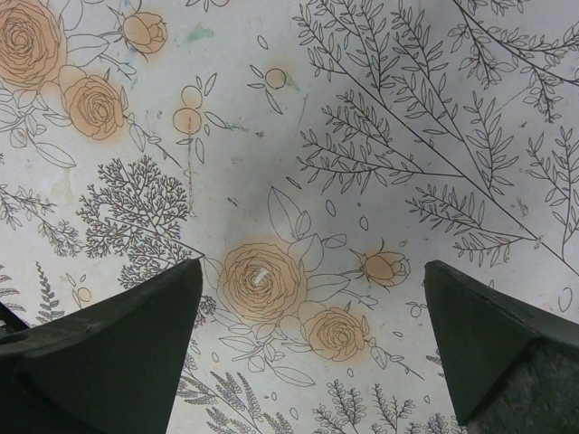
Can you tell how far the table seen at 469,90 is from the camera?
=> 15 cm.
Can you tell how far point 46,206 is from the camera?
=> 19 cm.
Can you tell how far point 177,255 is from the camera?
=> 18 cm.
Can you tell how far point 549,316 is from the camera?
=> 9 cm.
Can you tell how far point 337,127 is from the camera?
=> 16 cm.
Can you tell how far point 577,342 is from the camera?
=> 7 cm.
